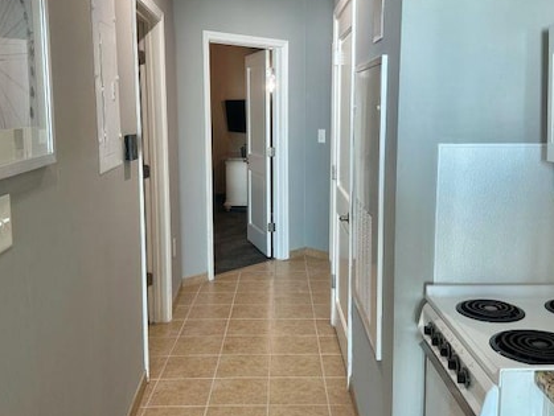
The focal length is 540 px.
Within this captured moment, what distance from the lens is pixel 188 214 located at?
4.57m

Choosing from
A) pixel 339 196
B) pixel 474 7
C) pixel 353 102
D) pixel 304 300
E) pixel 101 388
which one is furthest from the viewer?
pixel 304 300

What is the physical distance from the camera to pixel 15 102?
1311mm

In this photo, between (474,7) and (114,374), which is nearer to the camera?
(474,7)

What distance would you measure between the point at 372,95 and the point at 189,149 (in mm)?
2650

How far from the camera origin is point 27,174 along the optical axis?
1.45 meters

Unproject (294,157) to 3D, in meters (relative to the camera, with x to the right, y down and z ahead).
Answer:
(0.17, -0.49, 5.27)

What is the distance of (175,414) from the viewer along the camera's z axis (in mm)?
2767

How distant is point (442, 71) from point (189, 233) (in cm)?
323

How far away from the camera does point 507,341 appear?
4.63ft

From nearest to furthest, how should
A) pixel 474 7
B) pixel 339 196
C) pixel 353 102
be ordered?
pixel 474 7 → pixel 353 102 → pixel 339 196

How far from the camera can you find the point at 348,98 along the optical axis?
308 cm

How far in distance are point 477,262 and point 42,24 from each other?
4.96 feet

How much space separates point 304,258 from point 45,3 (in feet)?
13.8

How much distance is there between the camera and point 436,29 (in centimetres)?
169

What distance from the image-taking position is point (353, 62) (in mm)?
2702

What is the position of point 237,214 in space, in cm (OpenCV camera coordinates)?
(-56, 9, 773)

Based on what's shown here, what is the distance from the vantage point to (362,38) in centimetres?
245

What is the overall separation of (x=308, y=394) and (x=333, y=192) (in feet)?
4.63

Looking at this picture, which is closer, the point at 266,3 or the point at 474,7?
the point at 474,7

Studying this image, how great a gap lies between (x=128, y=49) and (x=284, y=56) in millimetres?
2554

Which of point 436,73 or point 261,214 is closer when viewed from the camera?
point 436,73

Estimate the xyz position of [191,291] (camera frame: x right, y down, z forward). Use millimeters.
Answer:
(-711, 688, 4549)
